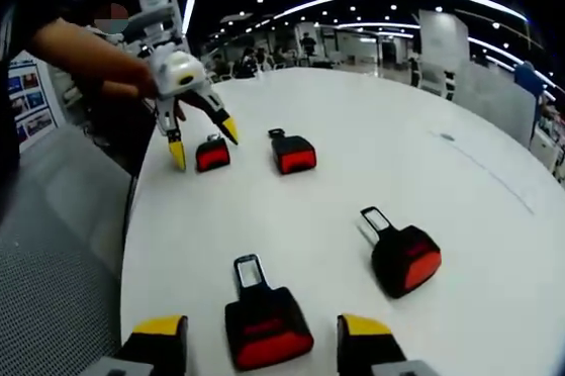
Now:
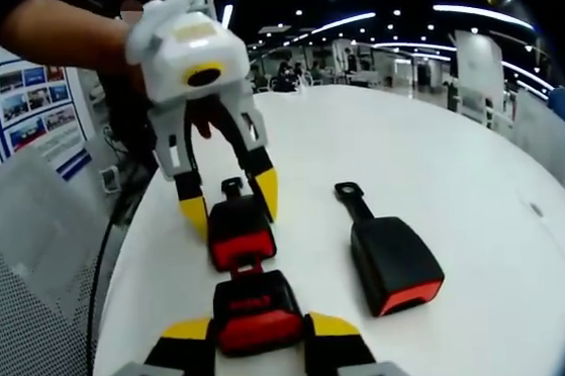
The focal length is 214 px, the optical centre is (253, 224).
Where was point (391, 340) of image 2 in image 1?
[292, 181]
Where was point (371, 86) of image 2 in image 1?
[334, 66]
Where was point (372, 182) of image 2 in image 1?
[293, 127]
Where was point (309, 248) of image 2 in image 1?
[250, 157]
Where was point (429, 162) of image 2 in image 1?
[343, 113]
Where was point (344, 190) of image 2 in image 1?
[273, 132]
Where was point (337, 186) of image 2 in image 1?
[269, 131]
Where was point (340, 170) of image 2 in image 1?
[274, 124]
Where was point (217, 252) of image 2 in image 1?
[201, 160]
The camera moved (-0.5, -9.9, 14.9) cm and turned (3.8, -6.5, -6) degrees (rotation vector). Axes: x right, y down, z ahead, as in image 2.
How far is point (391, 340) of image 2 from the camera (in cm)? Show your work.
In image 1: (292, 181)
Lens distortion: too large to triangulate
Depth by eye ≈ 9.6 cm
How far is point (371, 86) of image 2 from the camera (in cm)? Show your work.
In image 1: (334, 66)
Lens distortion: too large to triangulate
Depth by eye ≈ 411.3 cm
